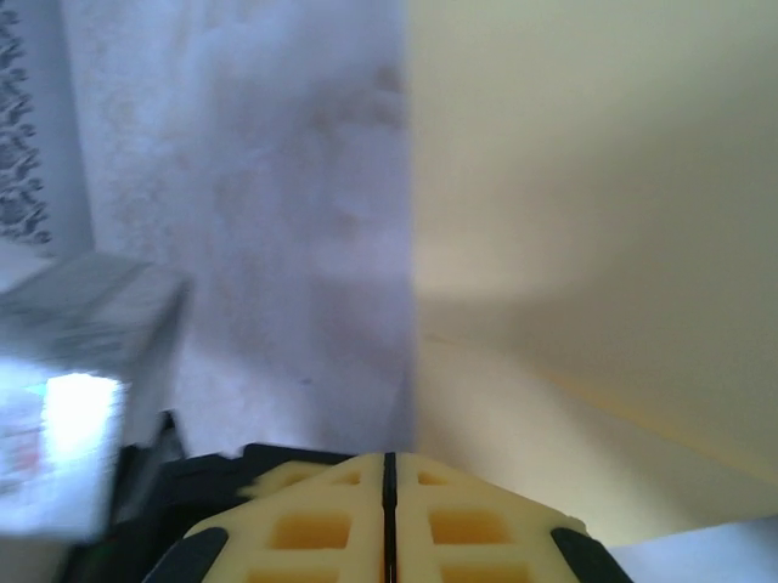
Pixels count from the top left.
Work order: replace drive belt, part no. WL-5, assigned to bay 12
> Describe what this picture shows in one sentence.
A blurry wrist-camera view shows closed yellow gripper fingers in front of a mottled pale grey-purple surface and a plain cream-yellow one, with a shiny silvery-grey object at the lower left.
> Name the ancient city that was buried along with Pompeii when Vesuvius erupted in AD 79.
Herculaneum
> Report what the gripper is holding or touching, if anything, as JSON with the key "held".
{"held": null}
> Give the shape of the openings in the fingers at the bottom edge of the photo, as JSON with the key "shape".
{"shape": "roughly rectangular with rounded corners"}
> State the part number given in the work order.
The part number is WL-5.
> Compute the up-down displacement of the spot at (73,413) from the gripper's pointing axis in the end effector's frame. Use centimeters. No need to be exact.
2 cm up
